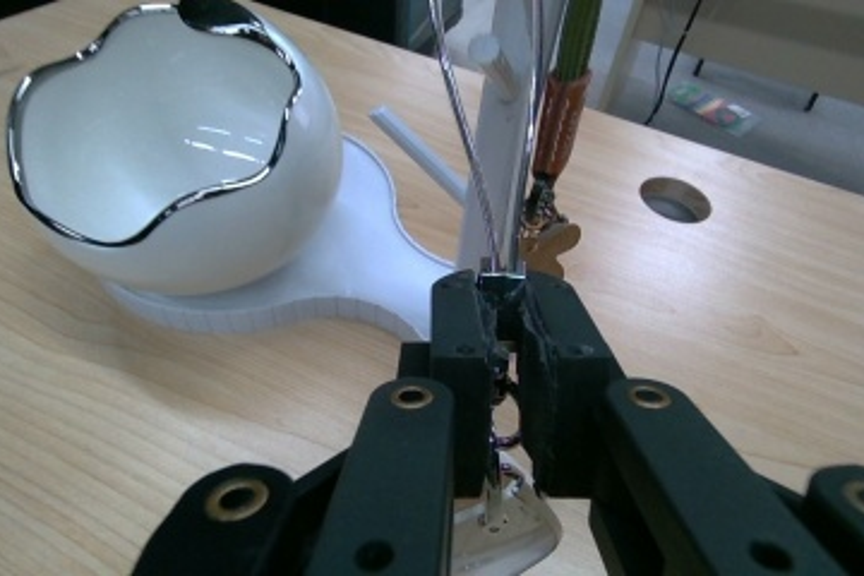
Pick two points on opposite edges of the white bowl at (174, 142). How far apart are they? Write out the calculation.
Physical size ≈ 11.9 cm
Edges: (50, 238), (312, 68)
Size in the image = √((312 − 50)² + (238 − 68)²) = 312 px
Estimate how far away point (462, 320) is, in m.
0.09
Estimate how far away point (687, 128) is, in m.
1.72
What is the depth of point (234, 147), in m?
0.26
